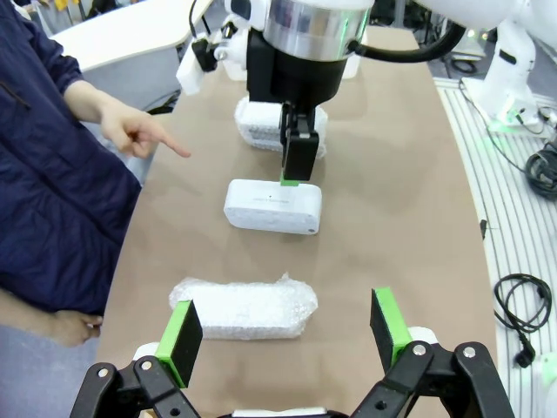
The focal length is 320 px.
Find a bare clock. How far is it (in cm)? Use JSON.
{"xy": [271, 206], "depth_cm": 42.2}
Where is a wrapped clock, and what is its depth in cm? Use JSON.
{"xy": [244, 306], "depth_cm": 35.0}
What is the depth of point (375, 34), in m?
0.761
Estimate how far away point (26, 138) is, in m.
0.387
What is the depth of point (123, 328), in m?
0.422
